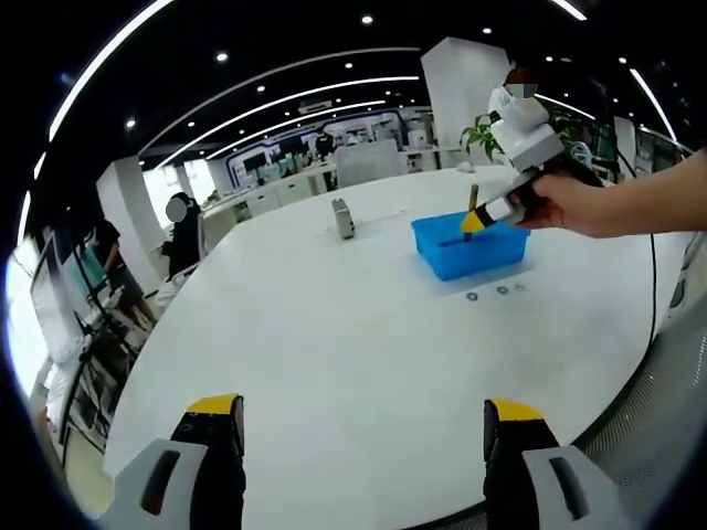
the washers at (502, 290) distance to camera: 27 cm
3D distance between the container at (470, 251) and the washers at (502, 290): 7 cm
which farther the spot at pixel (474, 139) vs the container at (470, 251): The spot at pixel (474, 139)
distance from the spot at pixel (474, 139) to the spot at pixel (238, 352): 82 cm
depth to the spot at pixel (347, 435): 17 cm
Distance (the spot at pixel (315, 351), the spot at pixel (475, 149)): 290 cm
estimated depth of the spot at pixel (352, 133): 448 cm
